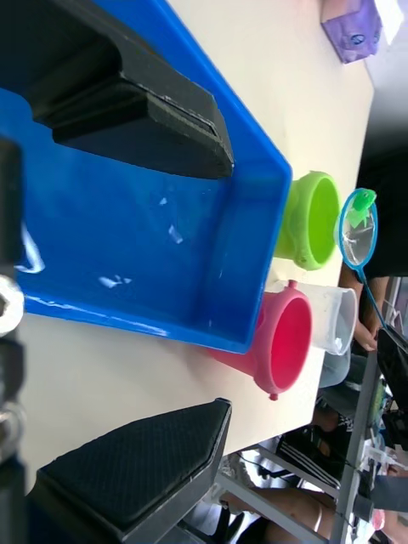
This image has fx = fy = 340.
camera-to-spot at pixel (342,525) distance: 100.6 centimetres
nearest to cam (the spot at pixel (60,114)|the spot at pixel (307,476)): the spot at pixel (60,114)
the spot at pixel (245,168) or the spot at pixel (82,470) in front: the spot at pixel (82,470)
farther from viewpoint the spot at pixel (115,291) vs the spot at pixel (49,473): the spot at pixel (115,291)
